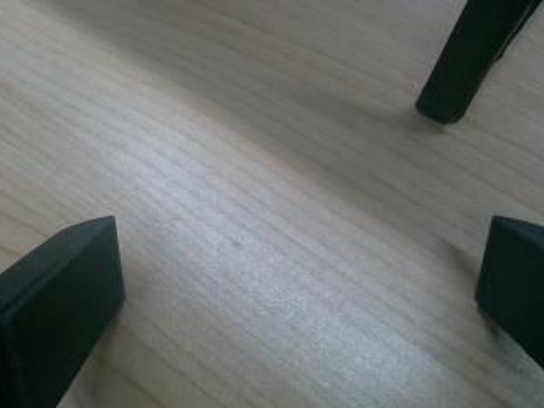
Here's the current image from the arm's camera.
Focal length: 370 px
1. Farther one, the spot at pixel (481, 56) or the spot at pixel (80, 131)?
spot at pixel (80, 131)
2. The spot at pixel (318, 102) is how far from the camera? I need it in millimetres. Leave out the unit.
170
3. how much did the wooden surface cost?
can't tell from a photo
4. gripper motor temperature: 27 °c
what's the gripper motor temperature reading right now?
the gripper motor is reading 27 °c.
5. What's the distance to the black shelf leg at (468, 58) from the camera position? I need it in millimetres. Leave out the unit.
137
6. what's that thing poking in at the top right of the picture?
a black leg or post
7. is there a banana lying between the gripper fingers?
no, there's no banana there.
